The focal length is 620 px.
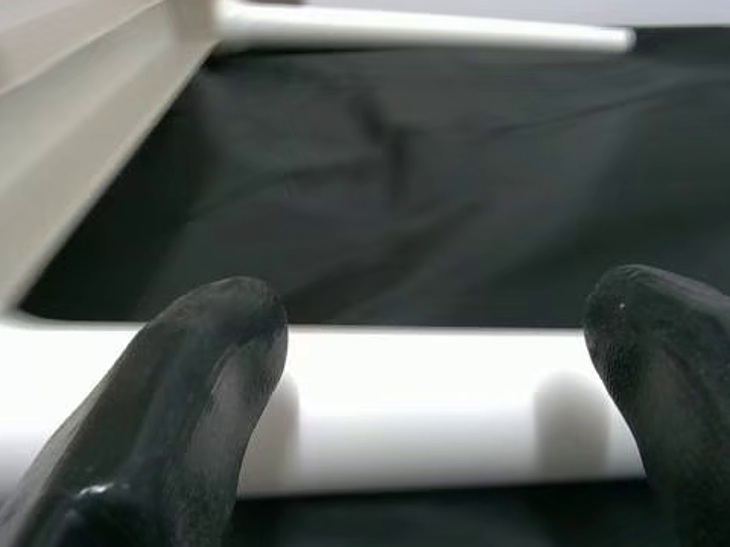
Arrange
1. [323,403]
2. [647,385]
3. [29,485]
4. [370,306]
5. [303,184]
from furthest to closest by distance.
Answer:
[303,184], [370,306], [323,403], [647,385], [29,485]

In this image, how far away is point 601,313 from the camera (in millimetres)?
99

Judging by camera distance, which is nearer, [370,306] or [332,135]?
[370,306]

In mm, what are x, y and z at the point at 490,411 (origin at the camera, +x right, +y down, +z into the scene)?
(26, 28, 127)

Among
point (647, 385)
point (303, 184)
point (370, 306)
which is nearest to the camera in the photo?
point (647, 385)

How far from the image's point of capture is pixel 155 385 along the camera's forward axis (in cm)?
6.6

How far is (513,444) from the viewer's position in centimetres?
12.7

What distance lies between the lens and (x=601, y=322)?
9.9cm

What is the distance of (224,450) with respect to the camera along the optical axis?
75 mm

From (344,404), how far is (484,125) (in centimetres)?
27.9

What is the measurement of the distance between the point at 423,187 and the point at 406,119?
0.351ft

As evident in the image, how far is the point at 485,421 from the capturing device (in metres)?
0.127

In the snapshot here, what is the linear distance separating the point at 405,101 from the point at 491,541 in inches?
13.29

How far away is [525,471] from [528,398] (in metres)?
0.015

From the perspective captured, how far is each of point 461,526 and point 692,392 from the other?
0.217 feet

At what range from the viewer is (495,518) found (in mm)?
123

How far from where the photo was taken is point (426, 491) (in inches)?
5.09

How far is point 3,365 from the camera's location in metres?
0.111

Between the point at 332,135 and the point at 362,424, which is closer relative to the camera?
the point at 362,424

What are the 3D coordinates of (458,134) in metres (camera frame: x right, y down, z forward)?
(0.054, -0.080, 0.355)

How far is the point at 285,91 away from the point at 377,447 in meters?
0.348

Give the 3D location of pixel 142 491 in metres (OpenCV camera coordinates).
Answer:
(-0.021, 0.020, 0.058)

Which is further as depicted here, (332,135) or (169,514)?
(332,135)
